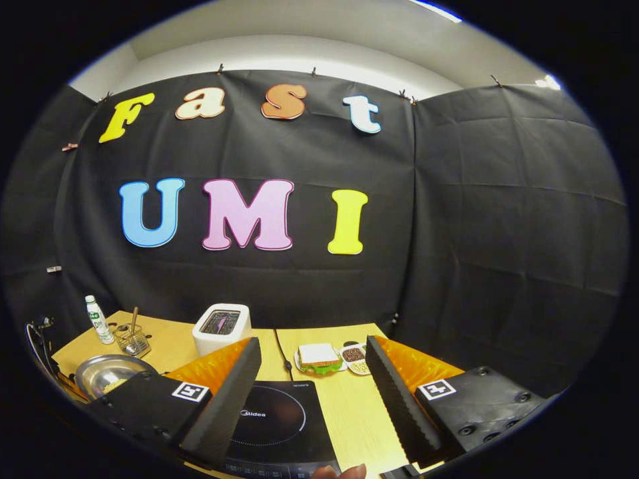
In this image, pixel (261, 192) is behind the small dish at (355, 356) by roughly 298mm.
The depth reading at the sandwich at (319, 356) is 503mm.
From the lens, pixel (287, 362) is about 502mm away.
